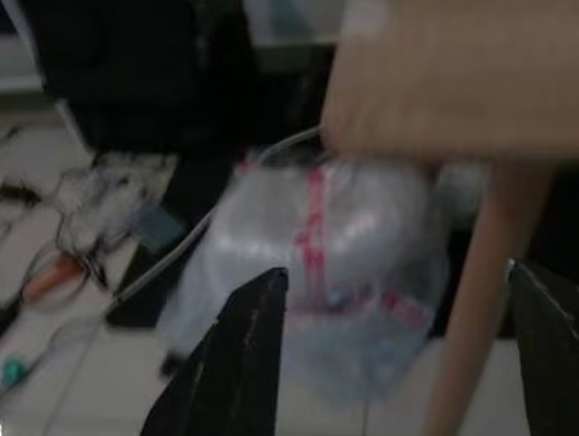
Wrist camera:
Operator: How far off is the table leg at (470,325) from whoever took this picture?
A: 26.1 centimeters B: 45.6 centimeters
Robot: B
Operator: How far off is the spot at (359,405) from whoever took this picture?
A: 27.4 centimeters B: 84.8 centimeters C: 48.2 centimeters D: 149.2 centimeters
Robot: B
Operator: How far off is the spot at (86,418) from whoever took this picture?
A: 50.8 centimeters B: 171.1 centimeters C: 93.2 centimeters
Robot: C
